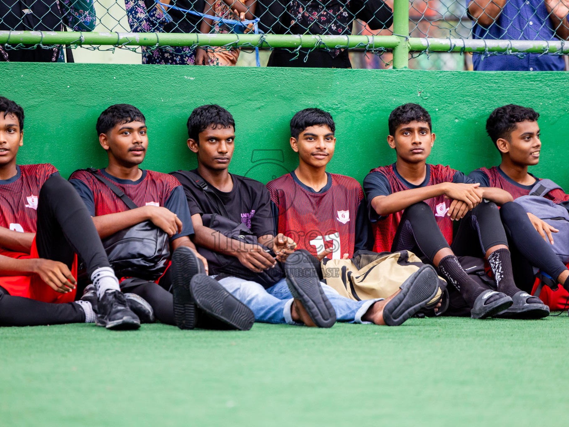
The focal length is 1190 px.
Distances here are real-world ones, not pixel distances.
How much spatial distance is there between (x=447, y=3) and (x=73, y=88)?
8.20m

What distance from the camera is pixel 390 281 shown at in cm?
619

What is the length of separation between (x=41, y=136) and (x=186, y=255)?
2.61 m

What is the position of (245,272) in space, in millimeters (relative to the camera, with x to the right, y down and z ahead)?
(-215, 325, 6541)

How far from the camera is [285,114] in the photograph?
8.02m

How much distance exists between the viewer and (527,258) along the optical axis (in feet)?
22.4

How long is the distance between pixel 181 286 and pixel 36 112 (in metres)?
2.69

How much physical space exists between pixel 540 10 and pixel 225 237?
3.75 m

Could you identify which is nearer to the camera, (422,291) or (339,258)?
(422,291)

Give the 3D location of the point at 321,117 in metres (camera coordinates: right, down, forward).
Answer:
(0.24, -0.61, 7.57)

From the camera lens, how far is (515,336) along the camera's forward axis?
193 inches

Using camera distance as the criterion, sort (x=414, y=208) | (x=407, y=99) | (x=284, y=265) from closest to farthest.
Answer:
(x=284, y=265) < (x=414, y=208) < (x=407, y=99)

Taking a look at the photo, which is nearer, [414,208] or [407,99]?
[414,208]

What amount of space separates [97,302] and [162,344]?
899mm

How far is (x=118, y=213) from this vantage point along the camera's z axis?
6.28m

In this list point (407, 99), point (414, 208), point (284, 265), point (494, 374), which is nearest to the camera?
point (494, 374)

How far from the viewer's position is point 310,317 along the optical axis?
531 cm

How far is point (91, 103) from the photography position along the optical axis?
293 inches

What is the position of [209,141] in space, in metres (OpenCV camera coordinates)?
(-0.45, -0.43, 7.14)

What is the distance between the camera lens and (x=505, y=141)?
7.93 m

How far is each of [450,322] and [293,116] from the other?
244 centimetres

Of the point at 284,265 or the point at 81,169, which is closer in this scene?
the point at 284,265

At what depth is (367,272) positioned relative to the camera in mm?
6418
